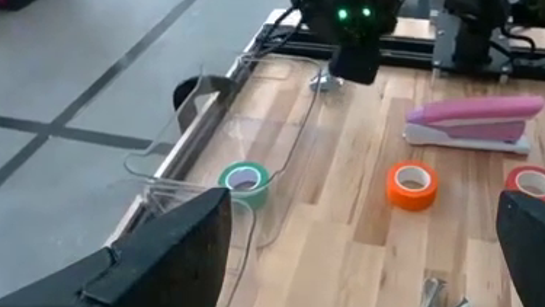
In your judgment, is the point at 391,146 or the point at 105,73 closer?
the point at 391,146

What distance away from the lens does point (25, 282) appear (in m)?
1.63

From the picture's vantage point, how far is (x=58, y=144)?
7.154ft

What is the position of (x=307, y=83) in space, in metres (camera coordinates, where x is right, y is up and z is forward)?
(0.060, 0.117, 0.781)

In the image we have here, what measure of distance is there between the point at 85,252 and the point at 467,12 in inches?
58.20

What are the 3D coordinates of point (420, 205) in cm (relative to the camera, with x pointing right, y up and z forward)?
(17.7, -6.2, 54.8)

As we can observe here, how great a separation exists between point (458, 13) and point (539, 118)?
204 millimetres

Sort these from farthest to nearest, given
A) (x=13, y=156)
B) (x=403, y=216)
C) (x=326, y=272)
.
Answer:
(x=13, y=156)
(x=403, y=216)
(x=326, y=272)

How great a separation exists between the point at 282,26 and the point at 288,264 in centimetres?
53.2

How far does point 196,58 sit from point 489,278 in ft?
7.70

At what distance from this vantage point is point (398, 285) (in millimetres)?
482

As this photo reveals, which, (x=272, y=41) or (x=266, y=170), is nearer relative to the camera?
(x=266, y=170)

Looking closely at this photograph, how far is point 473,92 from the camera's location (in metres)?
0.71

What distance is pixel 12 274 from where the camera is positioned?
1.66 m

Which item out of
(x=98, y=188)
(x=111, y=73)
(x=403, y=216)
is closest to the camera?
(x=403, y=216)

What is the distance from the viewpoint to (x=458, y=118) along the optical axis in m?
0.59

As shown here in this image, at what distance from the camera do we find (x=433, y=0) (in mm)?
2596

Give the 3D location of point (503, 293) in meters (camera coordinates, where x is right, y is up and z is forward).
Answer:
(0.235, -0.142, 0.458)

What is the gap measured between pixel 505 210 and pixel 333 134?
578 millimetres

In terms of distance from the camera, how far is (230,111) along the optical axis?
0.75 meters

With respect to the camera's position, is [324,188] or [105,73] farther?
[105,73]

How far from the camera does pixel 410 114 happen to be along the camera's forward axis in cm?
62.8

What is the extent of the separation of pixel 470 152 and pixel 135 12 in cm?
299.3
